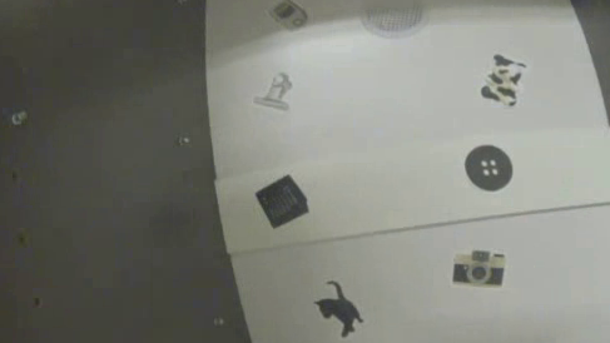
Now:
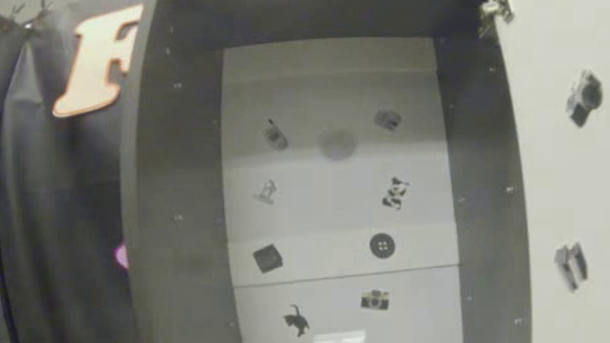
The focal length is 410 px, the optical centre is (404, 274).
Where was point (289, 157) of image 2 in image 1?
[313, 35]
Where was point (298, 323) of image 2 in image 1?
[342, 313]
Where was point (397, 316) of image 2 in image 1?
[520, 295]
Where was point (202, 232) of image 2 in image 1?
[133, 154]
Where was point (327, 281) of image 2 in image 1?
[390, 235]
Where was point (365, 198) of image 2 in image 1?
[449, 89]
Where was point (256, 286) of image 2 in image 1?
[265, 250]
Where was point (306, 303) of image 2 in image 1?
[354, 278]
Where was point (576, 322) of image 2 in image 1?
out of view
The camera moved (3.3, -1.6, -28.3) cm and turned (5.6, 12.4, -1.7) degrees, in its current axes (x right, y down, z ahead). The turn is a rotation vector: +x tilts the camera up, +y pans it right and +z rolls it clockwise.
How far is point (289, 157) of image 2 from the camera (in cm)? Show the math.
Same point in image 1: (313, 35)
Lens distortion: too large to triangulate
Estimated depth: about 59.1 cm
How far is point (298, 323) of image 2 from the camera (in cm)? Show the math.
Same point in image 1: (342, 313)
Lens distortion: too large to triangulate
Estimated depth: about 61.6 cm
